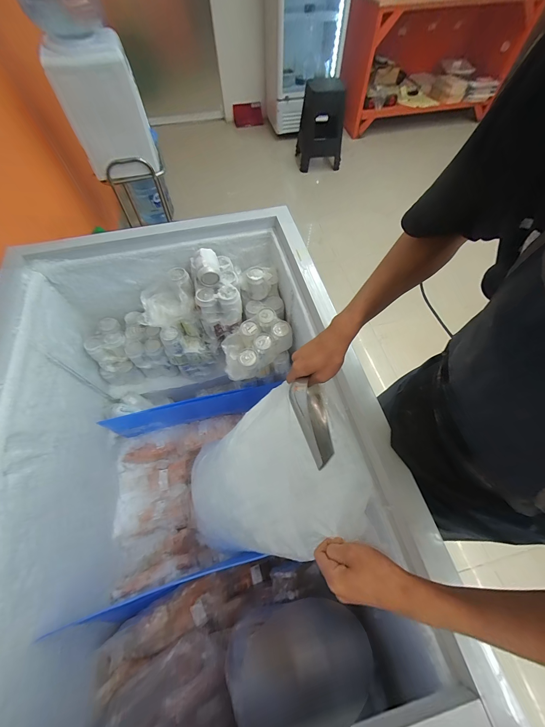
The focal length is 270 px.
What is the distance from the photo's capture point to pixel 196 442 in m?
0.956

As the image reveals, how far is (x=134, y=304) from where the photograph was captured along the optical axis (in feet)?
3.129

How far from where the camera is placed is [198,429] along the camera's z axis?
98.3 centimetres

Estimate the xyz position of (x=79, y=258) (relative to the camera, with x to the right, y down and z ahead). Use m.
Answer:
(-0.540, -0.293, 0.746)

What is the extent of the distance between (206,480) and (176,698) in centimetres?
46.7

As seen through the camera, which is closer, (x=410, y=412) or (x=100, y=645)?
(x=410, y=412)

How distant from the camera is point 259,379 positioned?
92.8 cm

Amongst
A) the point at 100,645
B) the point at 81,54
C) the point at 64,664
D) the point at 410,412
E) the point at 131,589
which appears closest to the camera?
the point at 410,412

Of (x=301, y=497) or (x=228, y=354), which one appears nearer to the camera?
(x=301, y=497)

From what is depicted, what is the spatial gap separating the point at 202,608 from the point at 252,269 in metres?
0.968

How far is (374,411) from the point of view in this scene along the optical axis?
0.529 meters

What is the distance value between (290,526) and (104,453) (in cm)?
76.3

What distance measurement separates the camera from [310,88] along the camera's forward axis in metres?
2.042

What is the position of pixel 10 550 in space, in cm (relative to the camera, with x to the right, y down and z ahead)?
(-50.3, 35.9, 51.1)

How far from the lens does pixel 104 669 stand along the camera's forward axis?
0.666 metres

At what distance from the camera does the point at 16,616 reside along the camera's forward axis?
19.58 inches

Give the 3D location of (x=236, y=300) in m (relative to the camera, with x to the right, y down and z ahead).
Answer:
(-0.105, -0.184, 0.782)

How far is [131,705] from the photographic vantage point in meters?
0.614

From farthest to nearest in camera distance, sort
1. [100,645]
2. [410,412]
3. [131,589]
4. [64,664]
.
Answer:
1. [131,589]
2. [100,645]
3. [64,664]
4. [410,412]

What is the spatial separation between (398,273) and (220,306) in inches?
20.91

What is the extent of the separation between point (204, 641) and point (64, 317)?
0.964 metres

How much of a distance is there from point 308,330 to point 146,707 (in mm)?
961
